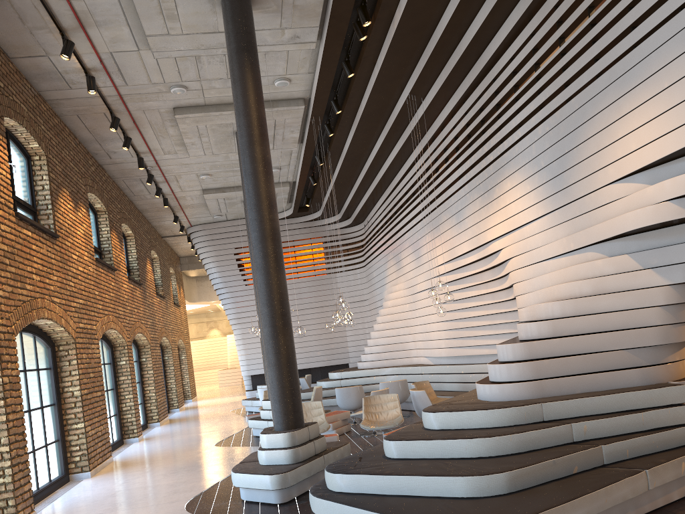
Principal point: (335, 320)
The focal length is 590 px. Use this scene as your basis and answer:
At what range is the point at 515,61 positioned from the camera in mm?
7546

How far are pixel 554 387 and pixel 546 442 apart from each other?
710mm

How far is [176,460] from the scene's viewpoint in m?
10.1

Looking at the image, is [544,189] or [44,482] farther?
[44,482]

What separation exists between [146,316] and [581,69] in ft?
42.3

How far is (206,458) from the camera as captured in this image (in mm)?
9957

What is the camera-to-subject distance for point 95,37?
793cm

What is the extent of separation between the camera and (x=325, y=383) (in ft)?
47.9

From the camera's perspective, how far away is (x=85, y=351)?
10.0 m

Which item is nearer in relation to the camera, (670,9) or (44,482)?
(670,9)

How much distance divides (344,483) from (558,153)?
4.42 meters

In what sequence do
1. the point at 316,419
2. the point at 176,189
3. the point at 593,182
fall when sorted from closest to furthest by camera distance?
1. the point at 593,182
2. the point at 316,419
3. the point at 176,189

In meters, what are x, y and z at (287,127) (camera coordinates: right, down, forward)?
(-0.96, -3.84, 11.71)

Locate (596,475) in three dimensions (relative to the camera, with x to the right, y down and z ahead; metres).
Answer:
(2.05, 1.21, 4.63)

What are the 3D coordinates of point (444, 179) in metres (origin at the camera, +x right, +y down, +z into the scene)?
(1.97, -2.56, 10.69)

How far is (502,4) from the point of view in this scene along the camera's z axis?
704cm

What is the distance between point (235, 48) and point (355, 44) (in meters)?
2.50

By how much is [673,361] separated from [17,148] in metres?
9.13

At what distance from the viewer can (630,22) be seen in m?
5.26

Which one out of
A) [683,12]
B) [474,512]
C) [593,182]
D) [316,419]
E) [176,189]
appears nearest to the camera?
[474,512]

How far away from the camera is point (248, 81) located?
7.10 meters

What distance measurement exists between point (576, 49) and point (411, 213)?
6875 millimetres

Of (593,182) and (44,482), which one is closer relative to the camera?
(593,182)
